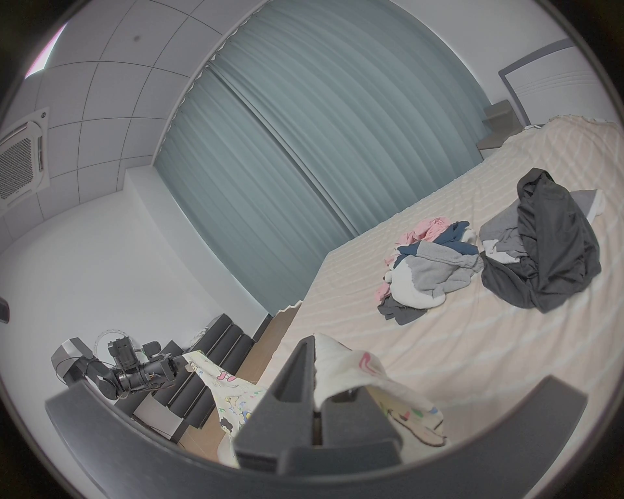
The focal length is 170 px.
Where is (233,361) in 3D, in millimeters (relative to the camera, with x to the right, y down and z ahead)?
(-879, 1249, 1568)

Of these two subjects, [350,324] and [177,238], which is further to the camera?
[177,238]

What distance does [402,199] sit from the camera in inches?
49.12

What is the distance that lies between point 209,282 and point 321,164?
181.3 centimetres

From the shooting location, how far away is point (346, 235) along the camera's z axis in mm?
1509

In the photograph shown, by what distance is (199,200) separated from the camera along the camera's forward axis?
1786mm

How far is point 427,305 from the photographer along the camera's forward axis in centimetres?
36.6

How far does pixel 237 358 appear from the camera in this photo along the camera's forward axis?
1615mm

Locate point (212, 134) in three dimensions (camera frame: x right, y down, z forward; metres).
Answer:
(-1.049, -1.223, 1.398)

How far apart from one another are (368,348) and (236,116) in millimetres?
1986

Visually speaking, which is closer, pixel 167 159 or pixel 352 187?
pixel 352 187

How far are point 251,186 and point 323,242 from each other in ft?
2.966

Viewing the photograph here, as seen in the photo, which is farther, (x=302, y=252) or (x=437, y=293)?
(x=302, y=252)

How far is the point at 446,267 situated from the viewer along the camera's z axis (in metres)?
0.374

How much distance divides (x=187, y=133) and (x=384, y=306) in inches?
98.87

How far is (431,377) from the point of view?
0.235m

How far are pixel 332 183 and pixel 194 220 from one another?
71.84 inches

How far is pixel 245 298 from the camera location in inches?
83.97

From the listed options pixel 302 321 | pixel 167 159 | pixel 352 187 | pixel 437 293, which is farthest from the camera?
pixel 167 159

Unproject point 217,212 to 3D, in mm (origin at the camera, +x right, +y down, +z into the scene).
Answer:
(-1110, -431, 1792)

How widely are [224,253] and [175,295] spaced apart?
0.835 metres

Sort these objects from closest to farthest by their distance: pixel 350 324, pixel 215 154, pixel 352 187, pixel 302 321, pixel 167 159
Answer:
pixel 350 324 < pixel 302 321 < pixel 352 187 < pixel 215 154 < pixel 167 159

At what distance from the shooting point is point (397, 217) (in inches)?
41.43
